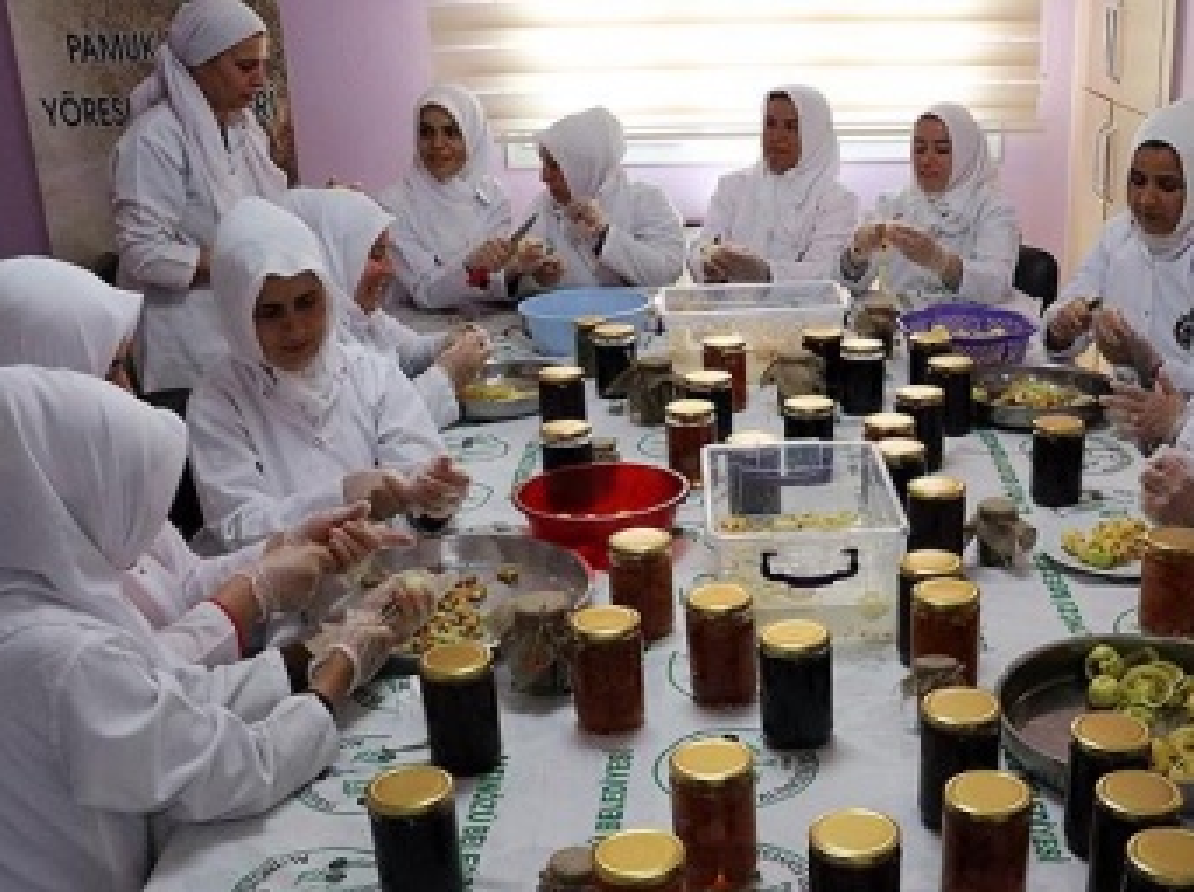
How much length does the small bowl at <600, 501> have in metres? Around 0.24 m
